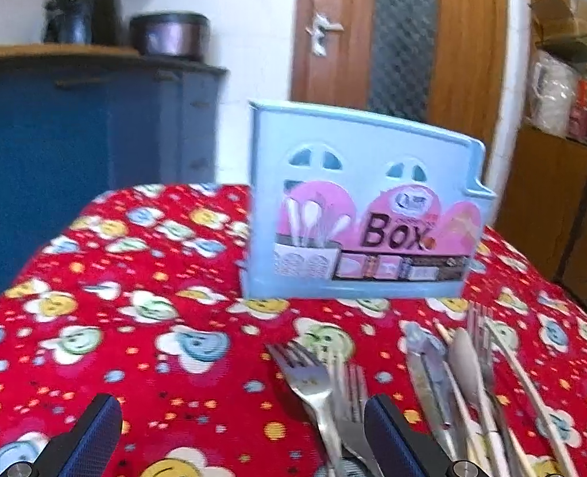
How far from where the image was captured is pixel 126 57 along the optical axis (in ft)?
2.187

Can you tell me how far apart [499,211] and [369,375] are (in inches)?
52.55

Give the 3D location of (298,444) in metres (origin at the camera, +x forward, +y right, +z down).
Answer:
(0.142, 0.005, 0.093)

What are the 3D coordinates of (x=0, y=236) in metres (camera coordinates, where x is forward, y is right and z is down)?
(0.427, -0.461, -0.027)

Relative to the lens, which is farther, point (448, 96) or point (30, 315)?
point (448, 96)

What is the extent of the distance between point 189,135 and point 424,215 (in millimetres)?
1090

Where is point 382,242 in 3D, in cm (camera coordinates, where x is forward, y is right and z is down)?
(23.8, 6.1, 0.1)

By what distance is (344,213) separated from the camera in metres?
0.224

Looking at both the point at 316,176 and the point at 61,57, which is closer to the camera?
the point at 316,176

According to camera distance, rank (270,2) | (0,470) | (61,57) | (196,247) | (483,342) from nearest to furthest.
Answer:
(0,470), (483,342), (196,247), (61,57), (270,2)

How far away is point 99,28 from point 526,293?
1.098 m

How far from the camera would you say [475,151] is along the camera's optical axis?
275 mm

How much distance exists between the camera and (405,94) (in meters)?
1.296

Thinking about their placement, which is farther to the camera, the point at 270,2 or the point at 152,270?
the point at 270,2

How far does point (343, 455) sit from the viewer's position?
0.138 m

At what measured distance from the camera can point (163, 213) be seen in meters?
0.386

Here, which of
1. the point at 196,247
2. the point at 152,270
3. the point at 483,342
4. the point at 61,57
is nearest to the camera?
the point at 483,342

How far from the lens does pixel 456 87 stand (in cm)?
124.7

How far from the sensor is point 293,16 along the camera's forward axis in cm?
123.2

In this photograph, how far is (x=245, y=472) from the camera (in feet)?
0.405

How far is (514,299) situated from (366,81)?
1.192 m

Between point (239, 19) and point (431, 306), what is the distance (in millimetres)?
1421

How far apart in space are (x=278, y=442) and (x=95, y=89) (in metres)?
0.744
